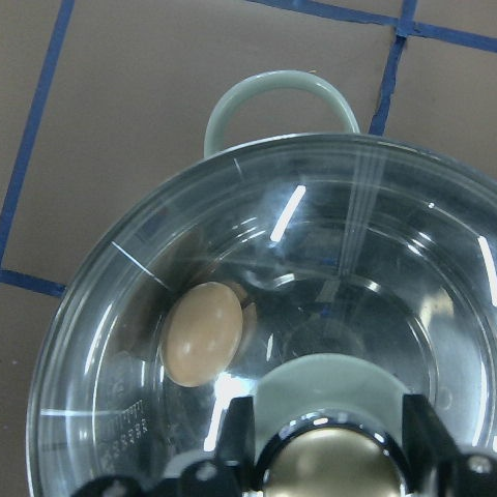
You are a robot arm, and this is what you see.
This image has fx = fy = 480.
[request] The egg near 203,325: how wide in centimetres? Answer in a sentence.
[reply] I'd put it at 4.0 centimetres.
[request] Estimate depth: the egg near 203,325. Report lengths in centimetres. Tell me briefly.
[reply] About 25.2 centimetres from the camera.
